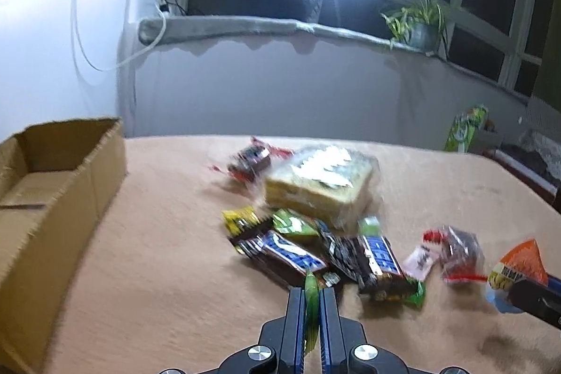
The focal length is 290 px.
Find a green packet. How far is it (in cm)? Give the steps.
Position in the image: (289, 224)
Endpoints: (272, 215), (315, 236)
Apparent size = √((315 - 272)² + (236 - 215)²) = 48 px
True size ≈ 3.7 cm
Depth = focal length · true size / apparent size = 290 · 3.7 / 48 = 22.4 cm
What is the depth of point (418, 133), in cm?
97.7
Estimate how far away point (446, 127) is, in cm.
99.6
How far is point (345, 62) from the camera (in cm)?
75.3
